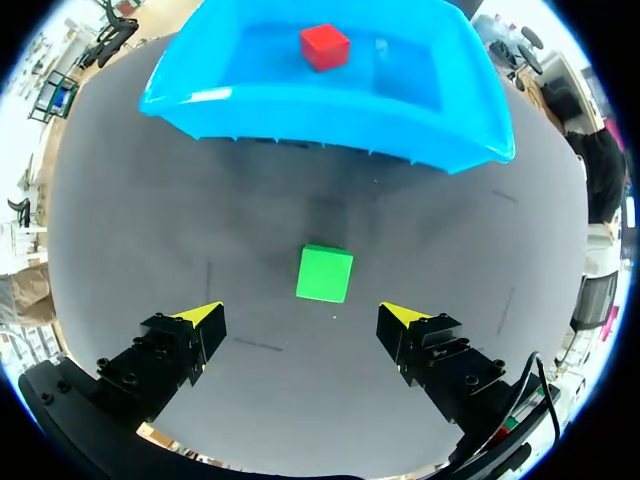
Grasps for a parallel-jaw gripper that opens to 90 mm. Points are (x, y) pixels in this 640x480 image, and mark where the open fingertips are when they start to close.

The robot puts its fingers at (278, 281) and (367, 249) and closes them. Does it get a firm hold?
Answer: Yes

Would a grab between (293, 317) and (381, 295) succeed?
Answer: No

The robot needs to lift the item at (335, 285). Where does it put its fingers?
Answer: [[285, 262], [360, 274]]

